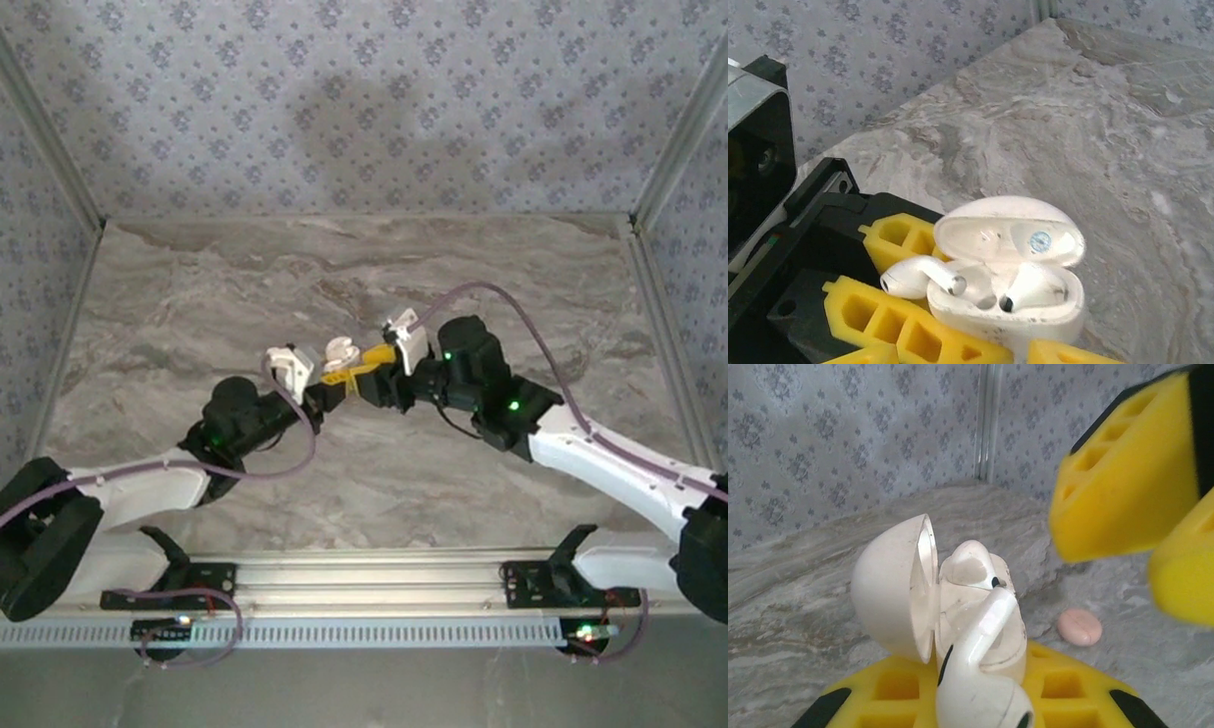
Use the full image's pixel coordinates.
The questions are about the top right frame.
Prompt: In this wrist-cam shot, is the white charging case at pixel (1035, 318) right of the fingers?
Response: Yep

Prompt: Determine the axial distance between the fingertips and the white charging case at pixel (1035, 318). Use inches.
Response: 0.6 in

